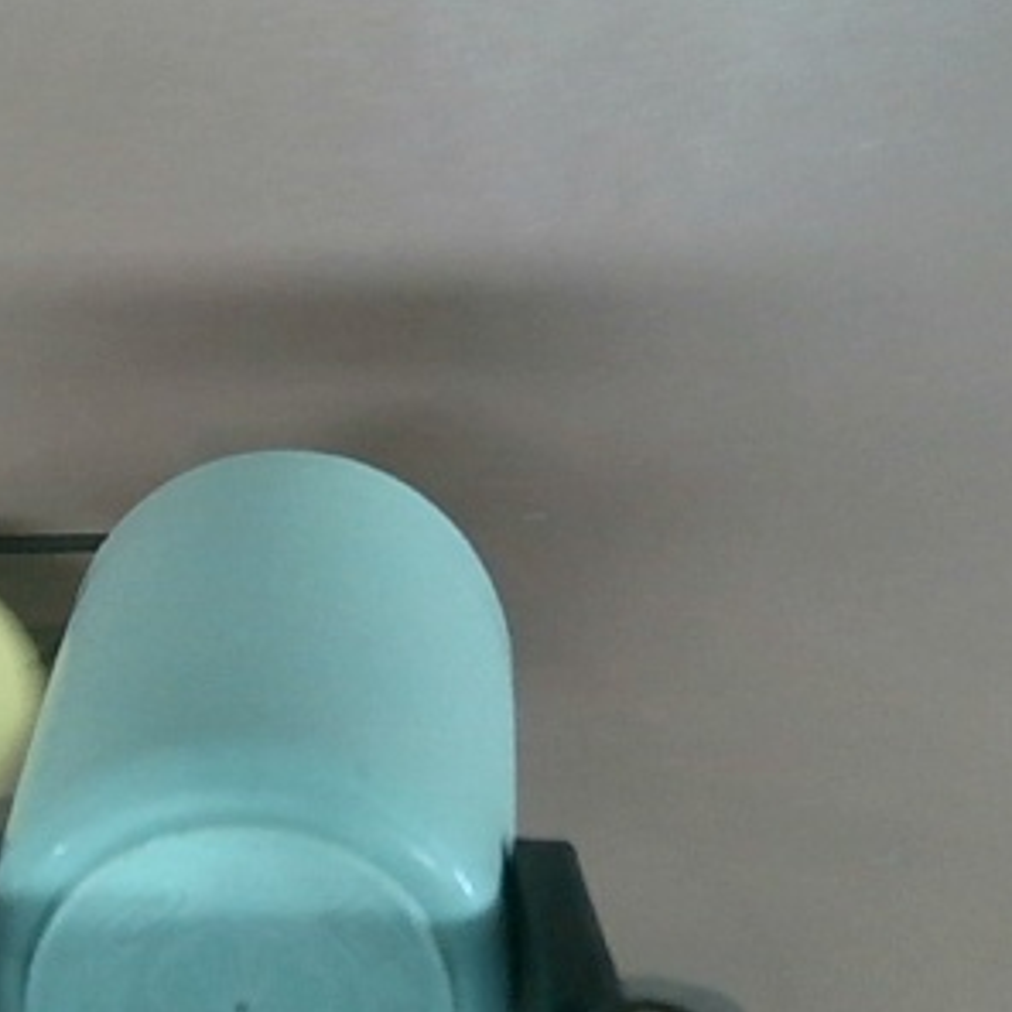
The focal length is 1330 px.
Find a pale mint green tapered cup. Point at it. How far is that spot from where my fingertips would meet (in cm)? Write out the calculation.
Where the fingertips would meet: pixel (263, 904), depth: about 16.4 cm
Pale mint green tapered cup: pixel (247, 982), depth: about 13.3 cm
Ahead = object depth - fingertip depth = 13.3 - 16.4 = -3.1 cm
Right of the fingertips: about 0.0 cm
Down from the fingertips: about -0.3 cm
Distance = sqrt(ahead^2 + right^2 + down^2) = sqrt((-3.1)^2 + 0.0^2 + (-0.3)^2) = 3.1 cm
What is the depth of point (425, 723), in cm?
14.9
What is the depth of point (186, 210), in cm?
37.9
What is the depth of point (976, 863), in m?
0.397
